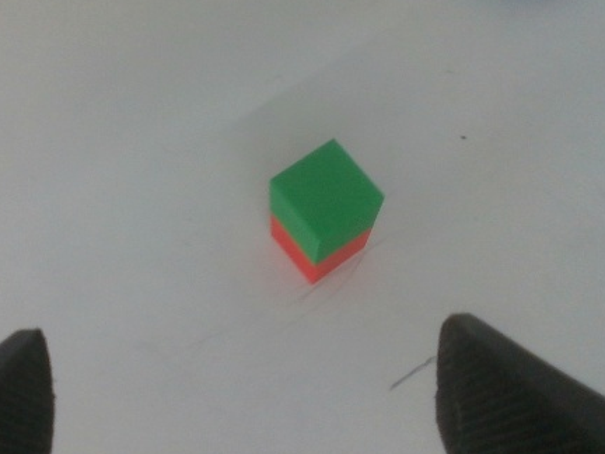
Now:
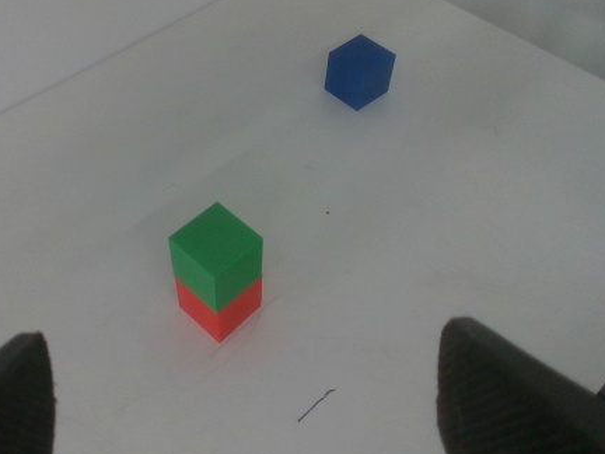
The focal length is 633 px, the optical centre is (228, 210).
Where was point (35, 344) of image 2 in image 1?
on the gripper
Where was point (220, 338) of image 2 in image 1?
[314, 279]
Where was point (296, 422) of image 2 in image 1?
[386, 393]
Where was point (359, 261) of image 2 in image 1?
[493, 207]
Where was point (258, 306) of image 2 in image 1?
[361, 248]
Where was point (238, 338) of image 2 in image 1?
[334, 283]
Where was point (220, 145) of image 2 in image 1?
[343, 25]
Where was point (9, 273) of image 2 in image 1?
[87, 165]
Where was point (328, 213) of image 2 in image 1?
[465, 138]
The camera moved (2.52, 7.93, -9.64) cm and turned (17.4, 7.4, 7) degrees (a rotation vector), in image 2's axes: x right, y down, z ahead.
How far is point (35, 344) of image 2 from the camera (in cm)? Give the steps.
Same point in image 1: it moves with the camera, so can't triangulate
Depth by eye ~ 11.1 cm
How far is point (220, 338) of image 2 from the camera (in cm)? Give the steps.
Same point in image 1: (314, 279)
Lens distortion: small
Corrected for the turn = (314, 279) rotated by (-17.4, -7.4, -7) degrees = (256, 478)
Parallax in y = 478 - 338 = 140 px
Pixels from centre = 478 - 210 = 268 px
Depth = (focal length * move down - pixels from centre * move ahead) / parallax = (633 * 7.93 - 268 * (-9.64)) / 140 = (5019.69 - (-2583.52)) / 140 = 7603.21 / 140 = 54.3 cm
